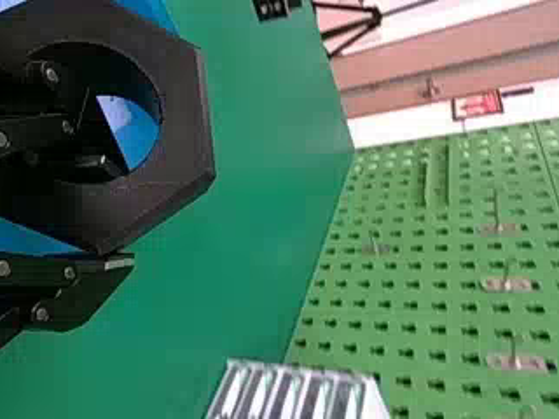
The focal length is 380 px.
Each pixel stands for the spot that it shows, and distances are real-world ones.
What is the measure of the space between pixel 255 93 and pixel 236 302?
385 mm

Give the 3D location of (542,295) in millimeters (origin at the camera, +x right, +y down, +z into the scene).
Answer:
(442, 145, 618)

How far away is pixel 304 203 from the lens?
2.796 feet

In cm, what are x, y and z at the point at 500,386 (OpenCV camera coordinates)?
(32.2, 25.9, 53.6)

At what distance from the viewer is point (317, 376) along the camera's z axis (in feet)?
1.615

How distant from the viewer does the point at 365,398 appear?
0.444 m

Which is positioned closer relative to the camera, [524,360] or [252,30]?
[524,360]

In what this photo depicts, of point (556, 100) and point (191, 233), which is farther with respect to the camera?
point (556, 100)

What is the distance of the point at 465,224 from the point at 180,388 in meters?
0.651

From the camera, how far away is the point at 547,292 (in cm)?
62.0

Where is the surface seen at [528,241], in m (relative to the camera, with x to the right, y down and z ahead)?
(0.479, 0.062, 0.711)

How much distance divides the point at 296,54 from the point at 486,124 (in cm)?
74.3

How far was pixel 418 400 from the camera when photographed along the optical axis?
22.19 inches

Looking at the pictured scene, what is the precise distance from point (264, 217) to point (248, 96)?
22.0 cm

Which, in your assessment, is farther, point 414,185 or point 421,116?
point 421,116

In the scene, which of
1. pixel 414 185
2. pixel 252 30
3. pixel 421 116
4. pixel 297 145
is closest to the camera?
pixel 252 30

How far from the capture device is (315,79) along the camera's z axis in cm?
98.7

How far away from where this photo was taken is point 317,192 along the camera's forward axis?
91.7cm

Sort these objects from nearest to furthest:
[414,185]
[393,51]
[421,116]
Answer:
[414,185]
[421,116]
[393,51]

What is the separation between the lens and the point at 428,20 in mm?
2167

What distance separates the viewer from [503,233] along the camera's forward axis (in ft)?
2.444

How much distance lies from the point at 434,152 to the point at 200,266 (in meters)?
0.795

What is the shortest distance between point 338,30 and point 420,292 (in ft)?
3.186
